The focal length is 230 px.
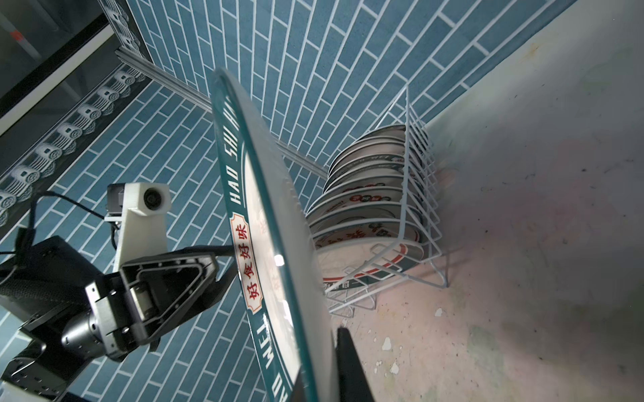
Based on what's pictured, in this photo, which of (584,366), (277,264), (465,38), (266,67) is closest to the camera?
(277,264)

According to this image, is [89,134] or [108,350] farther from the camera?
[89,134]

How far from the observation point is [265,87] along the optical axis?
0.69 meters

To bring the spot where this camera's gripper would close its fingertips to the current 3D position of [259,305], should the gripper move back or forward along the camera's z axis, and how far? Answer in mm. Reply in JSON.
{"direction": "forward", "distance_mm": 87}

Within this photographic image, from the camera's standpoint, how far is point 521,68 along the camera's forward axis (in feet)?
1.11

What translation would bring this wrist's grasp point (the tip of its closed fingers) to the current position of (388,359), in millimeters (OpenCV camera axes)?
(87, 146, 224)

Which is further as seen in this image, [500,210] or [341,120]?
[341,120]

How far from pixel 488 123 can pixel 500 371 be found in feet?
1.02

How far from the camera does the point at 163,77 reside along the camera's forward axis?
805 mm

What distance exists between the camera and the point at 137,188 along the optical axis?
211 mm

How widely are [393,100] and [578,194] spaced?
1.454 feet

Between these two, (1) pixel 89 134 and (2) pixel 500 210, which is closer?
(2) pixel 500 210

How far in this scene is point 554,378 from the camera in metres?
0.16

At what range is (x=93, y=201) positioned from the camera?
2.215 ft

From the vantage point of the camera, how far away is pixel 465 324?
0.24 metres

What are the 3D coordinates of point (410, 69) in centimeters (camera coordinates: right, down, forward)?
(17.8, -28.5, 48.6)

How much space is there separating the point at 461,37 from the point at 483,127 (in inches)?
7.02

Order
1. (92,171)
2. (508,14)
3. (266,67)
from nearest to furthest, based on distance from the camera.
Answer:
(508,14)
(266,67)
(92,171)

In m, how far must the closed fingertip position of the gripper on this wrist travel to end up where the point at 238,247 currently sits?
0.12

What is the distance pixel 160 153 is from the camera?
768 mm

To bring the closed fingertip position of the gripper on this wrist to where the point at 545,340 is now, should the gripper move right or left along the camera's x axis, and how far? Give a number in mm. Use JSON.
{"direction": "right", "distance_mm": 172}

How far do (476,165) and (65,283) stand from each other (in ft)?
1.60

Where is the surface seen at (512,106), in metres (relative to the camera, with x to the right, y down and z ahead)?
(0.260, -0.138, 0.319)

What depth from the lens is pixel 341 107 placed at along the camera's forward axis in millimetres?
644

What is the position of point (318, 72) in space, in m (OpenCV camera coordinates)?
(-0.023, -0.330, 0.577)

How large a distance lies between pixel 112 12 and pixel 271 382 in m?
1.02

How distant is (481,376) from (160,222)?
33.8 centimetres
